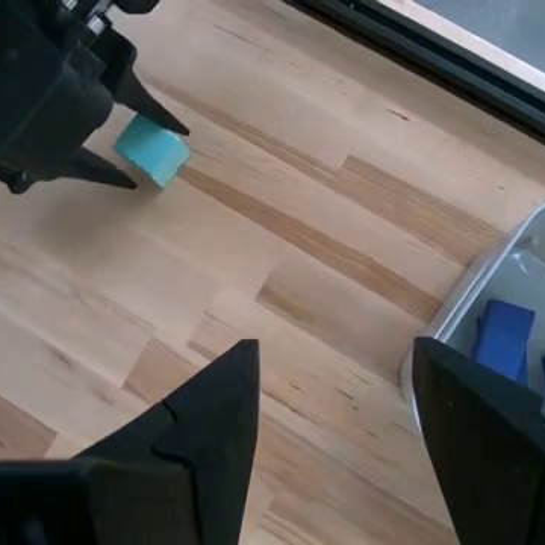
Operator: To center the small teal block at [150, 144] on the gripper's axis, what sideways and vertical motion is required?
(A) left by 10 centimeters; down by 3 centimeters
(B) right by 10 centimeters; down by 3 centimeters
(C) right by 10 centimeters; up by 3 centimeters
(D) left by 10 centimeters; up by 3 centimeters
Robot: D
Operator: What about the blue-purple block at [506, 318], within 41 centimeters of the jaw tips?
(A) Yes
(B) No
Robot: A
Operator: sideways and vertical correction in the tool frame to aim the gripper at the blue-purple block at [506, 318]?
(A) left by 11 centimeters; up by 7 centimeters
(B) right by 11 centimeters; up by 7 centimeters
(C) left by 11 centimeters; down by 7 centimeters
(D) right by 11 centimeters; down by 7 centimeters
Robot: D
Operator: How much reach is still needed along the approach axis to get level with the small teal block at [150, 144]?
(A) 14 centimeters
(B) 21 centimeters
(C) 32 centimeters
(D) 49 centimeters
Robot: B
